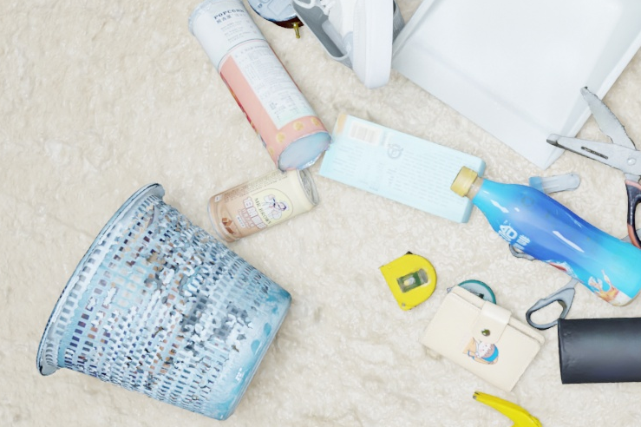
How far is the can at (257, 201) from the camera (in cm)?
90.7
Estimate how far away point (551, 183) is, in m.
0.865
